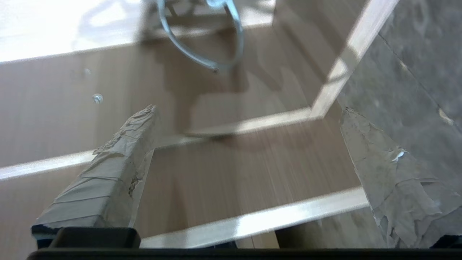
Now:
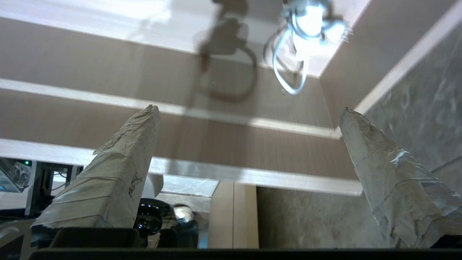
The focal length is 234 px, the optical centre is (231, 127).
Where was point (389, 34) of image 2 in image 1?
out of view
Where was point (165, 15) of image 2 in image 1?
out of view
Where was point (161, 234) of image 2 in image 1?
hidden
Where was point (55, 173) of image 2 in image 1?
hidden
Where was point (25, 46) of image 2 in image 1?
out of view
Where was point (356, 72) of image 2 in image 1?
out of view
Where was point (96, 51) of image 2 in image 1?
out of view
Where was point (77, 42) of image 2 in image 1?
out of view
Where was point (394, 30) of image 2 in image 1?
out of view
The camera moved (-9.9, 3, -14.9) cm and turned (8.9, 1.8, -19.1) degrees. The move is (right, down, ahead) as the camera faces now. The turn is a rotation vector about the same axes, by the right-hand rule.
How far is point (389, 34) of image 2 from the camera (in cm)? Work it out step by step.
In image 1: out of view, so can't triangulate
Depth ≈ 26.8 cm
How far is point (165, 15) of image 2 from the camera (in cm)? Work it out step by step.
In image 1: out of view, so can't triangulate
Depth ≈ 32.8 cm
